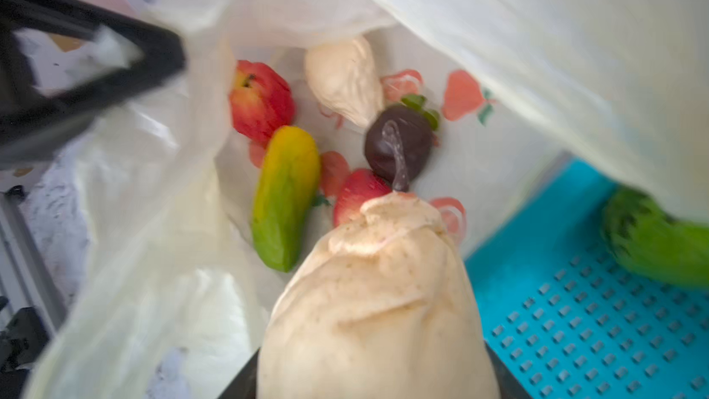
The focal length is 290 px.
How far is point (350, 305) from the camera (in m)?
0.06
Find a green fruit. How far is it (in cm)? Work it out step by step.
Pixel: (679, 252)
Opposite edges: (662, 281), (690, 221)
Apparent size = √((690 − 662)² + (281 − 221)²) = 66 px
Physical size ≈ 3.6 cm
Depth = focal length × physical size / apparent size = 290 × 3.6 / 66 = 15.8 cm
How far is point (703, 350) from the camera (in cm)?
18.2
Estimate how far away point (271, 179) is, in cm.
24.7
